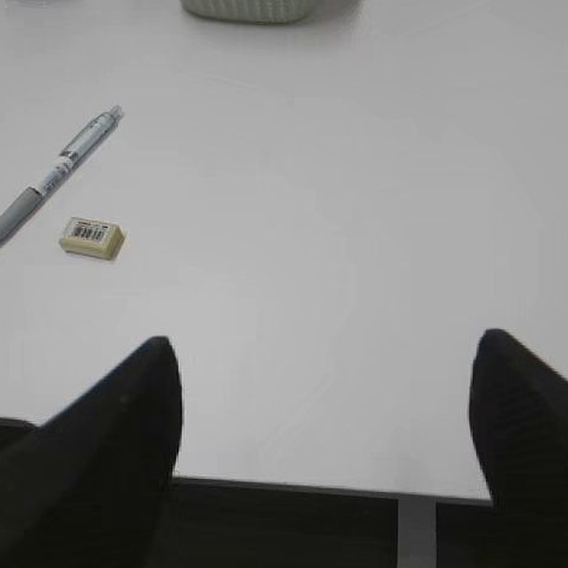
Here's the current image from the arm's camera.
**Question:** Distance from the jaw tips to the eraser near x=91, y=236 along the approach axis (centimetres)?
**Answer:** 25.6 cm

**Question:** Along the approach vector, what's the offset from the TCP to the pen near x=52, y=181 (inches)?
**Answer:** 11.9 in

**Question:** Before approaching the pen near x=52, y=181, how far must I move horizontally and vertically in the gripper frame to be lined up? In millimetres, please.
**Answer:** left by 186 mm / down by 50 mm

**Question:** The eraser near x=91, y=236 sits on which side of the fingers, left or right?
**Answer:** left

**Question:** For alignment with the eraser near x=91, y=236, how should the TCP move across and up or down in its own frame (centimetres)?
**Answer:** left by 14.8 cm / down by 7.3 cm

